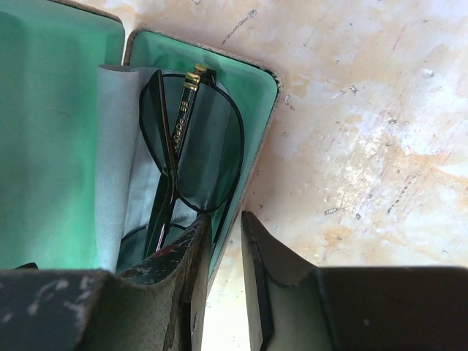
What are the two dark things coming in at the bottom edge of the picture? The gripper's black fingers
sideways offset the tray @ [257, 87] vs gripper
I need it in inches. right: 0.5 in
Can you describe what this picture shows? A black gripper reaches in from the bottom of the picture toward a green container on a pale, mottled surface. Inside the container are dark glasses, next to a grey rolled or padded strip.
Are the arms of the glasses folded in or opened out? Folded in
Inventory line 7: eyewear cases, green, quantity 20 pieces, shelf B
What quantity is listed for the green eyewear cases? The listed quantity is 20 pieces.
